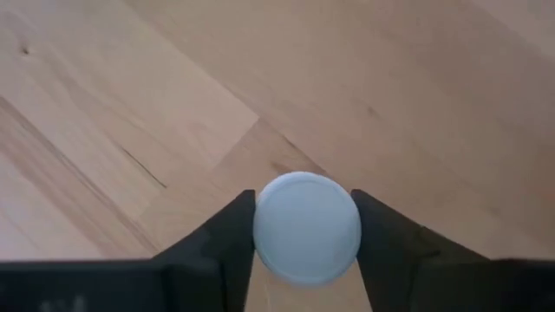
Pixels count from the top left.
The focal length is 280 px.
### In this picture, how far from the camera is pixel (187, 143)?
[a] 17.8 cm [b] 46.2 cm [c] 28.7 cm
[a] 17.8 cm

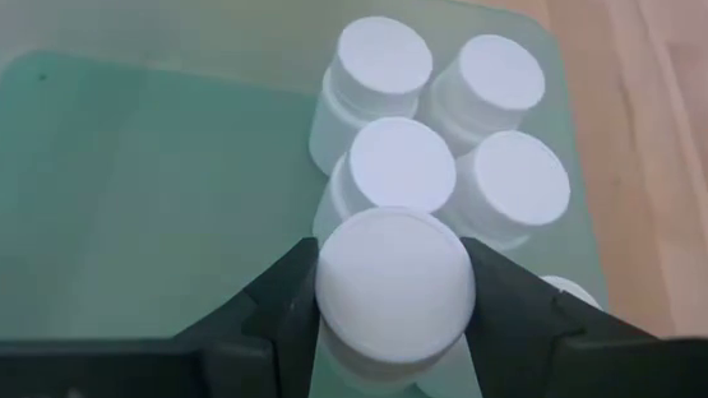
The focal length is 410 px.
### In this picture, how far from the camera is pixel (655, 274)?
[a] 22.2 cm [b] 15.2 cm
[a] 22.2 cm

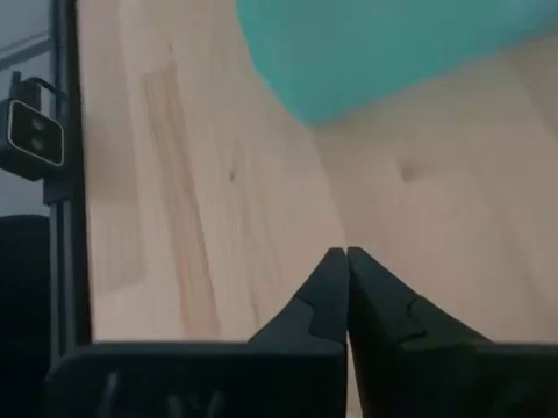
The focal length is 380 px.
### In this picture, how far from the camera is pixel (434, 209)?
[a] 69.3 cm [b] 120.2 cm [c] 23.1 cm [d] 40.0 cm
[c] 23.1 cm

